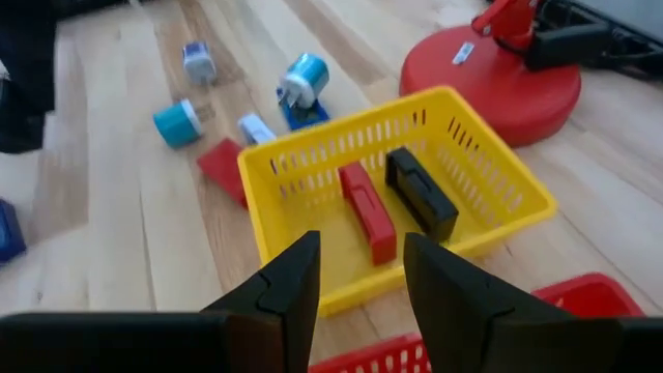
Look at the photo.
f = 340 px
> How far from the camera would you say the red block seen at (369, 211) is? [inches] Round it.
About 8 in.
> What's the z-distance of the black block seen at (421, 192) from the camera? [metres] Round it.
The camera is 0.21 m from the black block seen at (421, 192).
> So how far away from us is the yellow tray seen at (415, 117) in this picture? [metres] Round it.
Somewhere near 0.24 m.
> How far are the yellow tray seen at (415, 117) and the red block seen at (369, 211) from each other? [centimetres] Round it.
~8 cm
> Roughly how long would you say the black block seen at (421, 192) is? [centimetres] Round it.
close to 7 cm
